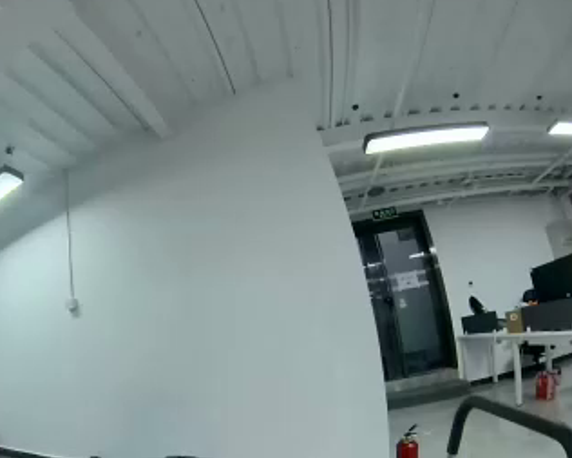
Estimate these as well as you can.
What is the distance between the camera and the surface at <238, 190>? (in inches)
66.8 inches.
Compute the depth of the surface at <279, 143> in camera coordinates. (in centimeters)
180.6 centimeters.
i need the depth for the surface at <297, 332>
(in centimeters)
138.5 centimeters.
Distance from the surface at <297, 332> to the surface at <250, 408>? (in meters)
0.483 meters.
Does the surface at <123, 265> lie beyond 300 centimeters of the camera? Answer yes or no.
No.
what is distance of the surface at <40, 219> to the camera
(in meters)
1.785 meters.
